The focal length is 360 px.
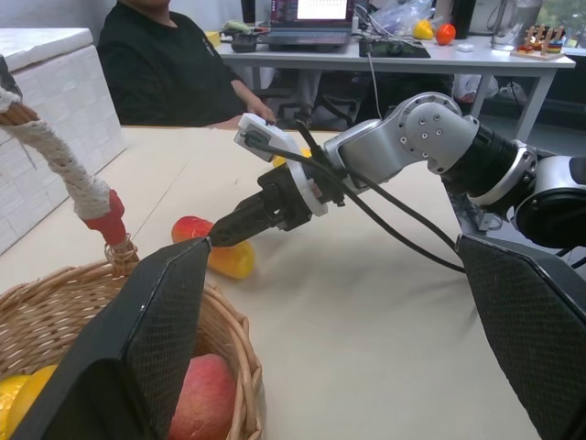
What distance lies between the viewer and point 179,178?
0.577m

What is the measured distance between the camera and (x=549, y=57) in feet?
3.932

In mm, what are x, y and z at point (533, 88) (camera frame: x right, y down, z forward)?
(830, -451, 1206)

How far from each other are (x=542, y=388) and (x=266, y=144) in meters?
0.290

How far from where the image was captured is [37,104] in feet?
1.574

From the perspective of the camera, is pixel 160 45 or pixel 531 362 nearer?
pixel 531 362

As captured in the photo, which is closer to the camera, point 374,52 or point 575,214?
point 575,214

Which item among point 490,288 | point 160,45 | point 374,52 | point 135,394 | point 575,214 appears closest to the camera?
point 135,394

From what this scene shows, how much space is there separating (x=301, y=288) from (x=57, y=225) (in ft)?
1.147

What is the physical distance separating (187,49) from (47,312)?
3.121ft

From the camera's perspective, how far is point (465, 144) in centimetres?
30.4

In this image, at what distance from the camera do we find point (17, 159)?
45.4 cm

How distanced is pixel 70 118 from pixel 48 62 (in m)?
0.078

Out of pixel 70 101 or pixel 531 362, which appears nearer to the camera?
pixel 531 362

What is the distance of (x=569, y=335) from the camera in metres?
0.061

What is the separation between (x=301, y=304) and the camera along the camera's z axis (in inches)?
13.98

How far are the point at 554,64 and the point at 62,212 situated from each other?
4.663ft

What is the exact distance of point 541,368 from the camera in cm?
6.8

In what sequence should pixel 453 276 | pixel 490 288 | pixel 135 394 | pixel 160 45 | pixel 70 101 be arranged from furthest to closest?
pixel 160 45 → pixel 70 101 → pixel 453 276 → pixel 490 288 → pixel 135 394

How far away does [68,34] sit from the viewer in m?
0.544

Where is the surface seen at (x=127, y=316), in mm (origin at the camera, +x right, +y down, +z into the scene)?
(-28, 17, 62)

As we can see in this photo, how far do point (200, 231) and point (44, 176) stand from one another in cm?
27.4

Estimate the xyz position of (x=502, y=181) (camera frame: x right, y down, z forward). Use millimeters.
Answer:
(185, -34, 310)
